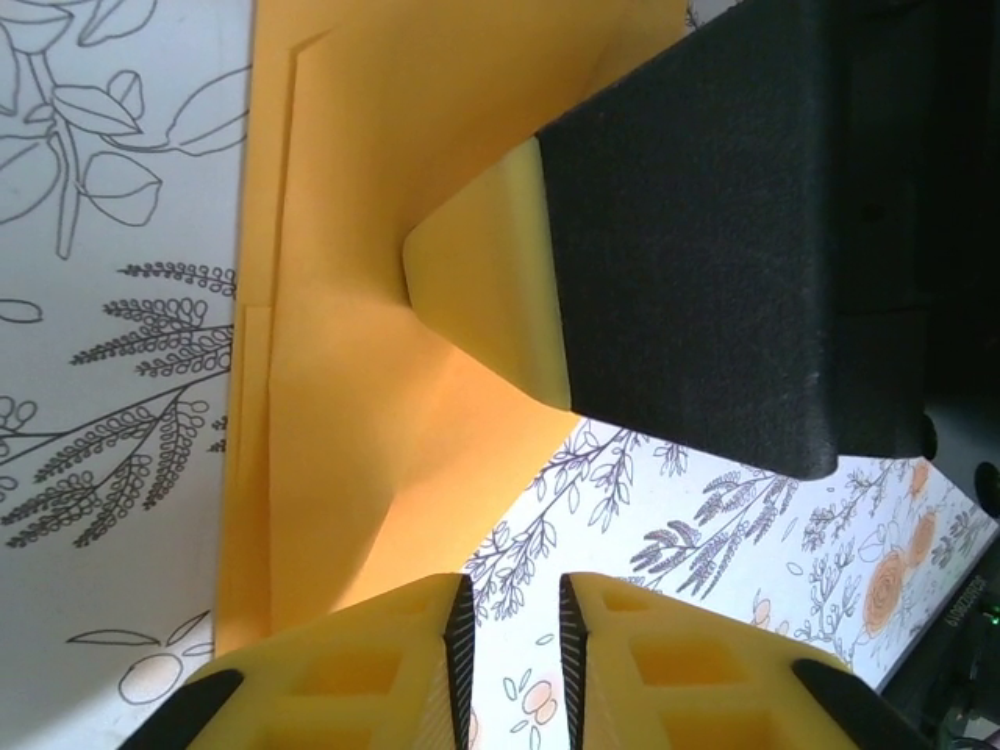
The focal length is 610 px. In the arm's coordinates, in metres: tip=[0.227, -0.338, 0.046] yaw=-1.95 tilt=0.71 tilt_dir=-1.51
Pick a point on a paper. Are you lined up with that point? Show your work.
Paper: at (360, 313)
Where the gripper would land if lowered straight down: (417, 533)
Offset right in the image ≈ -0.010 m
Offset up in the image ≈ 0.043 m
Image right, in the arm's axes = (cos(yaw), sin(yaw)) = (cos(-1.95), sin(-1.95)) = (-0.370, -0.929)
Image up, in the arm's axes = (-sin(yaw), cos(yaw)) = (0.929, -0.370)
Move = offset right * image right + offset up * image up = -0.010 * (-0.370, -0.929) + 0.043 * (0.929, -0.370) = (0.044, -0.007) m
New position = tip + move = (0.227, -0.338) + (0.044, -0.007) = (0.271, -0.345) m
Length of the move = sqrt(0.044^2 + (-0.007)^2) = 0.045 m
Lined up (within 0.02 m)? 0.045 >= 0.02, so no
